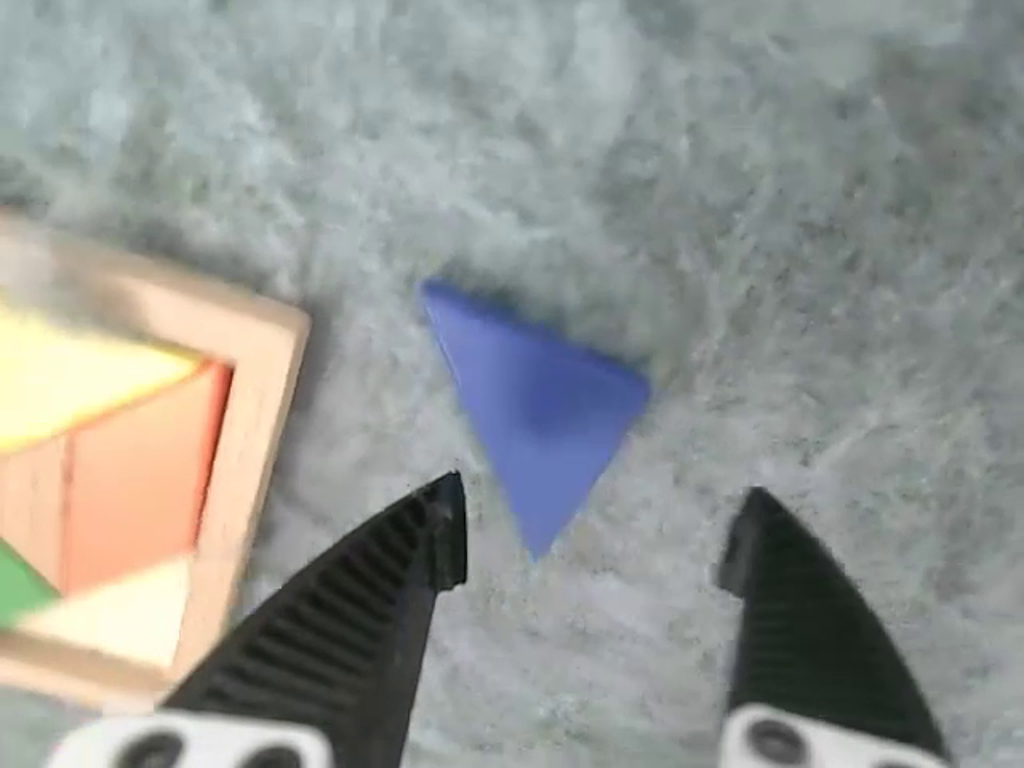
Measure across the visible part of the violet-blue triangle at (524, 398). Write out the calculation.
Actual size ≈ 3.0 cm
Edge pixels: (471, 423), (613, 358)
Size in the image = √((613 - 471)² + (423 - 358)²) = 156 px
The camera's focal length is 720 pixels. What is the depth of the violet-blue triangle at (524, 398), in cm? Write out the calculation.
Depth = focal length × actual size / size in the image = 720 × 3.0 / 156 = 13.8 cm
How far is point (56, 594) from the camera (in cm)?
15.7
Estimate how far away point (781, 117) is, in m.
0.12
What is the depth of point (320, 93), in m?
0.12
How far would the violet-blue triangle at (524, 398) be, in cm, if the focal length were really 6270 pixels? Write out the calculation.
Depth = focal length × actual size / size in the image = 6270 × 3.0 / 156 = 120.6 cm
